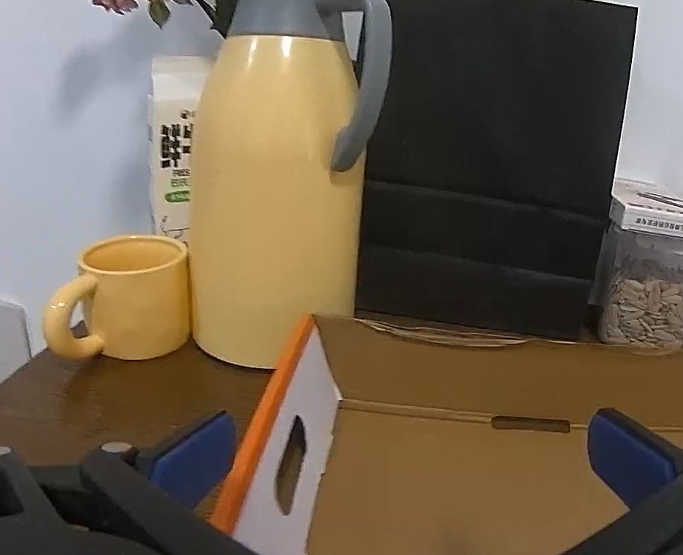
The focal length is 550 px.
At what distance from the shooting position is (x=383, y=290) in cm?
54.5

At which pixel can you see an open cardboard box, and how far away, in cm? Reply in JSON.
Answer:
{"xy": [528, 376], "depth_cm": 36.1}

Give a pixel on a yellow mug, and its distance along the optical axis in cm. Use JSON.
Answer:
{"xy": [135, 298], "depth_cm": 40.9}

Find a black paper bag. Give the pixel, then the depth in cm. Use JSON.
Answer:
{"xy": [491, 153], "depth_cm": 48.3}

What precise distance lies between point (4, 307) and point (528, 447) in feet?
2.836

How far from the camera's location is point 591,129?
0.445 meters

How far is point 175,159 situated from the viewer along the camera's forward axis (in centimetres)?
47.9

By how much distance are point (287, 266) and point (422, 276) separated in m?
0.173

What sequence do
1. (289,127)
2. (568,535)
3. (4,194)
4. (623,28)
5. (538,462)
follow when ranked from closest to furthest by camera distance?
(568,535), (538,462), (289,127), (623,28), (4,194)

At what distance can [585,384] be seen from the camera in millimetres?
358

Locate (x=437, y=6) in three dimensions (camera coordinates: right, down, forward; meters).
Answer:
(0.082, -0.249, 0.458)

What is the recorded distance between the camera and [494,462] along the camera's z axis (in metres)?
0.334

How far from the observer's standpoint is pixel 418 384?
373 millimetres

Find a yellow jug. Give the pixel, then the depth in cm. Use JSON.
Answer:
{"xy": [276, 198], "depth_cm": 38.5}

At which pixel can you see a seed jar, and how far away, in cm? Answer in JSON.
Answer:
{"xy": [654, 294], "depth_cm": 46.7}

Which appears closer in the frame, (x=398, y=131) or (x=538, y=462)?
(x=538, y=462)

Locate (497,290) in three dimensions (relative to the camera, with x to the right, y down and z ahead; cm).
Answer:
(14.9, 1.3, 51.5)

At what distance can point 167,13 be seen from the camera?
452 mm

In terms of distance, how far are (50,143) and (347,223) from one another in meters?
0.548

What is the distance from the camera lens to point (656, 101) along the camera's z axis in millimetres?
520

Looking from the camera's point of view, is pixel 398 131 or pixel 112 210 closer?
pixel 398 131

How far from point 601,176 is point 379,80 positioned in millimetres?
241
